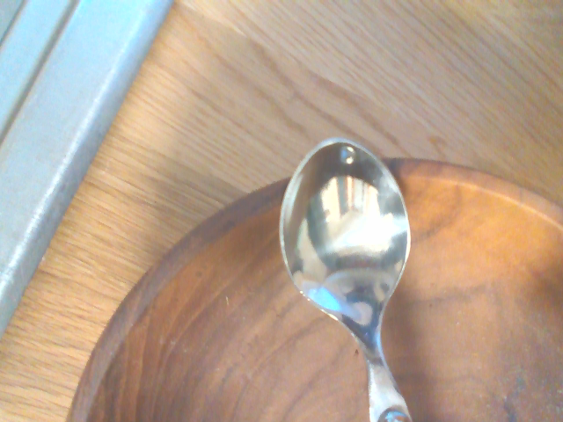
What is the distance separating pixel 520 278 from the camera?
0.565ft

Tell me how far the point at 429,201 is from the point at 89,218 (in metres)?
0.111

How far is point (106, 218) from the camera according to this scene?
182mm

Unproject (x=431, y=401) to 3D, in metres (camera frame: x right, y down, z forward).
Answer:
(0.051, 0.066, 0.183)

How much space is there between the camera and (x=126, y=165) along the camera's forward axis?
183 mm

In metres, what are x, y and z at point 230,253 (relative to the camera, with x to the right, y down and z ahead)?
(-0.015, 0.013, 0.150)

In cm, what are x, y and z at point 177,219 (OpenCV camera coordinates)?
(-3.7, 0.5, 18.5)

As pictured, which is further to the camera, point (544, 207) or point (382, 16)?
point (382, 16)

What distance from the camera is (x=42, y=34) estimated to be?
6.97 inches

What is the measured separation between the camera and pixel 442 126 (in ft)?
0.650

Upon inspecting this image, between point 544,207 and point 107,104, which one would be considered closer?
point 544,207

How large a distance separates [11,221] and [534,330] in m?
0.174

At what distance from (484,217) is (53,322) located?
14.1 cm

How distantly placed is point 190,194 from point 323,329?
65mm

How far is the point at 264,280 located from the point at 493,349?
8.2 centimetres

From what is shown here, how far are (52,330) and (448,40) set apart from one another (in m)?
0.173

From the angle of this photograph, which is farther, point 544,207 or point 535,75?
point 535,75

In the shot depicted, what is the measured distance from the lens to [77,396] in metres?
0.127

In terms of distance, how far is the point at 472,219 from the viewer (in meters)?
0.160

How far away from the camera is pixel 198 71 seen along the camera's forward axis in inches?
7.34

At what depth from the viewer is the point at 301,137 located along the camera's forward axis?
191 mm
